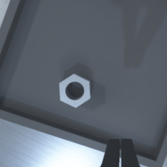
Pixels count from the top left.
In this picture, how far from the camera is the tray near (101, 42)?
(1) 405 mm
(2) 93 mm
(3) 194 mm
(4) 846 mm
Answer: 3
How distant is the tray near (101, 42) from the nut near (70, 98)?
(1) 31 mm
(2) 58 mm
(3) 107 mm
(4) 200 mm
Answer: 2
What's the camera depth reading for point (38, 67)?
(1) 119 mm
(2) 202 mm
Answer: 2
Range to point (9, 72)?
(1) 128 mm
(2) 205 mm
Answer: 2
Report the point-to-point distance between point (9, 72) and point (48, 16).
(1) 61 mm
(2) 240 mm
(3) 476 mm
(4) 121 mm
Answer: 1
Depth reading at the nut near (70, 98)?
(1) 334 mm
(2) 191 mm
Answer: 2
How far back from the lens is point (6, 3)?
(1) 140 mm
(2) 201 mm
(3) 289 mm
Answer: 2
what is distance of point (48, 16) to the camera
(1) 275 mm
(2) 196 mm
(3) 387 mm
Answer: 2
